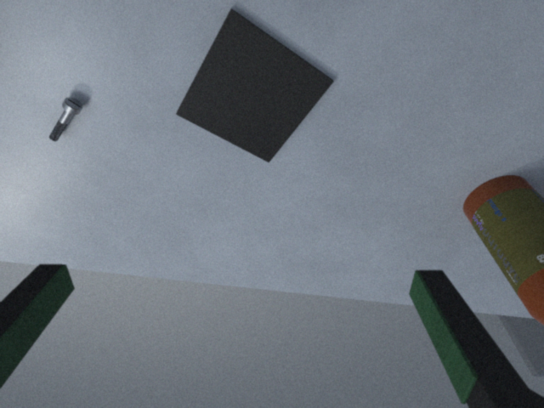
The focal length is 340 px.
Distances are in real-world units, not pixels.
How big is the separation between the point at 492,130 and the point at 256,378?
2789 millimetres

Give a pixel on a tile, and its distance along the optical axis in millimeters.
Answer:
(252, 89), 192 millimeters

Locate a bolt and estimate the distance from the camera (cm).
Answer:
(65, 116), 19.4 cm

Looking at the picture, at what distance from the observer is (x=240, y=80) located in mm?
188

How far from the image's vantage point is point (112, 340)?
6.932 ft

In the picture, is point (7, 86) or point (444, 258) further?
point (444, 258)

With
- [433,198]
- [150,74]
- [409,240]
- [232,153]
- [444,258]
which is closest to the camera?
[150,74]

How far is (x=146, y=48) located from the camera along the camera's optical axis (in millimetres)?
178

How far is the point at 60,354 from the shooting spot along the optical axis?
220.5cm

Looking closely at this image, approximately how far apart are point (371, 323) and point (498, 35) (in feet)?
7.084

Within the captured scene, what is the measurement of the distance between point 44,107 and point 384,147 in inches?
8.19

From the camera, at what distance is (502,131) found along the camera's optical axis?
0.728ft

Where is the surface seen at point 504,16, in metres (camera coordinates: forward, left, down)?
(0.175, -0.119, -0.096)

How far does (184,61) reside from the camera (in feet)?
0.600

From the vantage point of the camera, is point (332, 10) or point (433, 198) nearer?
point (332, 10)

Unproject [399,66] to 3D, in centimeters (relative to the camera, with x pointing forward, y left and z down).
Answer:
(19.0, -7.1, -7.6)

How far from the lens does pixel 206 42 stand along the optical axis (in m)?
0.177

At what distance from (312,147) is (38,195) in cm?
19.4

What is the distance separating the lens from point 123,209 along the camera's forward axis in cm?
25.3
